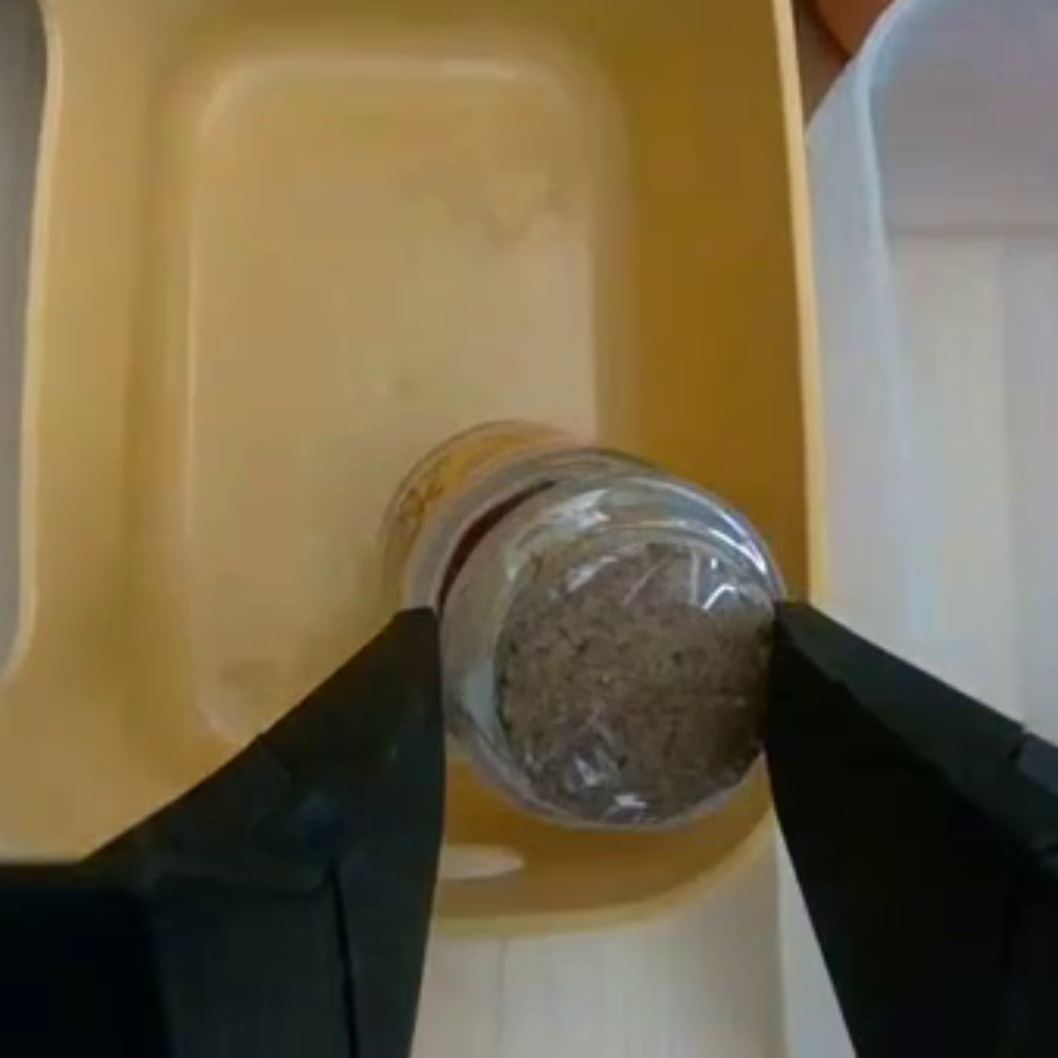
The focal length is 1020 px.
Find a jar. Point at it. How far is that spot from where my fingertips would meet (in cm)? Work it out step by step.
Where the fingertips would meet: at (591, 672), depth ≈ 10.9 cm
Jar: at (597, 575), depth ≈ 10.1 cm
Forward = object depth - fingertip depth = 10.1 - 10.9 = -0.8 cm
Right of the fingertips ≈ 0.0 cm
Down from the fingertips ≈ -1.1 cm
Straight-line distance = sqrt(forward^2 + right^2 + down^2) = sqrt((-0.8)^2 + 0.0^2 + (-1.1)^2) = 1.4 cm
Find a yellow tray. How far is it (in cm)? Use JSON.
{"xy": [422, 185], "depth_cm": 18.9}
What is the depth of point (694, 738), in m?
0.102
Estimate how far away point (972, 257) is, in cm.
19.7
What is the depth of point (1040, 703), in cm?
18.7
